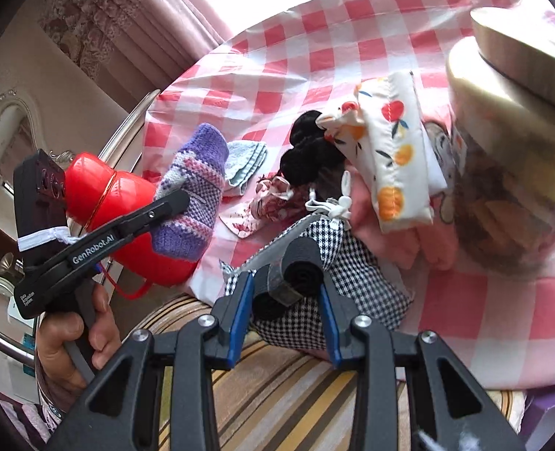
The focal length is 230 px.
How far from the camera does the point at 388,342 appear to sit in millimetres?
61

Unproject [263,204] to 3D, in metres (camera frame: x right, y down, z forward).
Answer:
(-0.015, -0.022, 0.234)

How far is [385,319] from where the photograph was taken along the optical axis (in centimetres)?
13.8

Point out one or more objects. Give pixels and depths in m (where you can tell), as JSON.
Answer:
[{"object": "rolled black strap", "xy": [301, 275], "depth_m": 0.106}, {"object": "houndstooth pouch", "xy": [341, 284]}]

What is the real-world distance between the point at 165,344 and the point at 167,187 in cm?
13.6

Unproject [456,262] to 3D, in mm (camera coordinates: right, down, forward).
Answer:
(150, 32, 145)

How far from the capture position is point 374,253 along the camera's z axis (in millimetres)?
154

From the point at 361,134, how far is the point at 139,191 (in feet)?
0.877

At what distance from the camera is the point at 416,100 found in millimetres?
112

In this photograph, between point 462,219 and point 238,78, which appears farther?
point 238,78

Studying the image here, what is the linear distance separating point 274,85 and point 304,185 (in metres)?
0.348

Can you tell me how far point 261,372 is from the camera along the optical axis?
16.3 cm

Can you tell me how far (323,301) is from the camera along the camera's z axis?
0.093 meters

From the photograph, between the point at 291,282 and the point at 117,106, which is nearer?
the point at 291,282

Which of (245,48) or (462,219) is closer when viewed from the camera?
(462,219)

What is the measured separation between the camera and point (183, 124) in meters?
0.422

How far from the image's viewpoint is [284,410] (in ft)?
0.407
